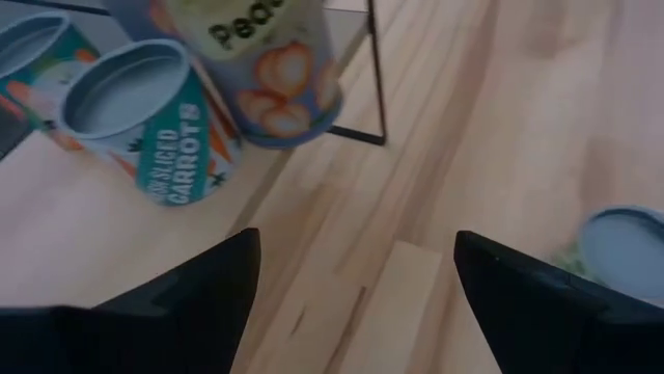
- Considering only the image, should the peach can at pixel x=259, y=62 be slid left or right to align with the gripper?
= right
- Should the gripper translate right or left in the image frame to decrease separation from the teal carrot can at pixel x=145, y=118?
= left
- For the gripper to move toward the teal carrot can at pixel x=145, y=118, is the correct image-space direction up or down?
= up
